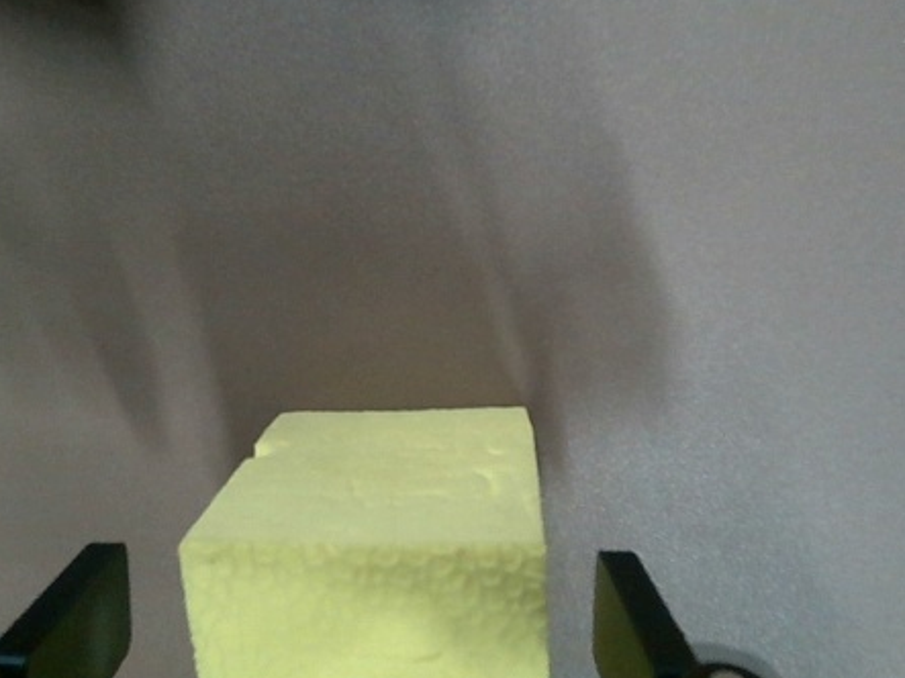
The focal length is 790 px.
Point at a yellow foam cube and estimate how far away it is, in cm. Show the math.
Location: (362, 564)
Edge pixels: (187, 598), (545, 590)
Size in the image = √((545 - 187)² + (598 - 590)²) = 358 px
Physical size ≈ 5.6 cm
Distance = focal length × physical size / size in the image = 790 × 5.6 / 358 = 12.4 cm
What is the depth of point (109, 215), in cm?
18.3
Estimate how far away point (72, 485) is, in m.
0.198
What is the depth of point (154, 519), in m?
0.197
